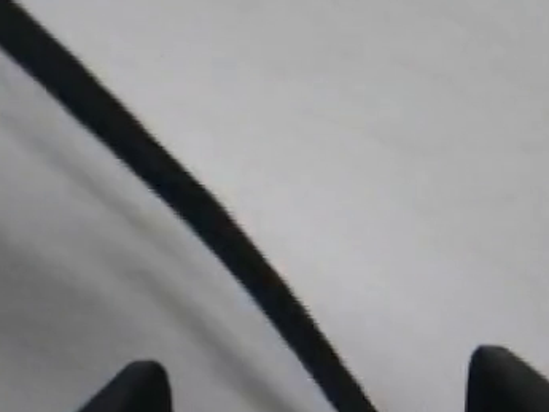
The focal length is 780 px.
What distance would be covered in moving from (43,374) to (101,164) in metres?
0.05

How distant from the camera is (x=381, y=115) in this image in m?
0.21

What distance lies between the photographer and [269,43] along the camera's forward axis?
19.8 cm

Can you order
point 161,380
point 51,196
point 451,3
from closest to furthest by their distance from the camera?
1. point 161,380
2. point 51,196
3. point 451,3

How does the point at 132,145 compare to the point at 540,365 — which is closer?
the point at 132,145

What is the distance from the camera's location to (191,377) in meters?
0.20

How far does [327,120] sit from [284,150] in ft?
0.05

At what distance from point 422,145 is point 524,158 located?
0.04 meters

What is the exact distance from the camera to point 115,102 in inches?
7.29

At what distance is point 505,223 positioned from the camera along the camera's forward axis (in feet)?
0.75

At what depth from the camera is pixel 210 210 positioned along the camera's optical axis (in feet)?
0.64

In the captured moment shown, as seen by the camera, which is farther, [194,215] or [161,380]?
[194,215]

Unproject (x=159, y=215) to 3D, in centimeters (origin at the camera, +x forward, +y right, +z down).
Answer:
(19.1, -2.8, 0.2)

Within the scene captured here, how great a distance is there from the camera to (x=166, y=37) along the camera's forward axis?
188mm

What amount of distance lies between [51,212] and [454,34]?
117mm

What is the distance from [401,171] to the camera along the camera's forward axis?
0.704ft

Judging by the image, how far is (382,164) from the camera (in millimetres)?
212

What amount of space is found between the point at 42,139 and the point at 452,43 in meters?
0.11

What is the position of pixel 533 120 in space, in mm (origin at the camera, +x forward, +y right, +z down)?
(229, 75, -25)

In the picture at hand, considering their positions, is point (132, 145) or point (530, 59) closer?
point (132, 145)

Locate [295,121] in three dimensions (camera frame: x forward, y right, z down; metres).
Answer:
(0.202, 0.005, -0.022)

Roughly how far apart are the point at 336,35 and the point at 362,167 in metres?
0.04

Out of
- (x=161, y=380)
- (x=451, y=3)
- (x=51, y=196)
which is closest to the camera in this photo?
(x=161, y=380)
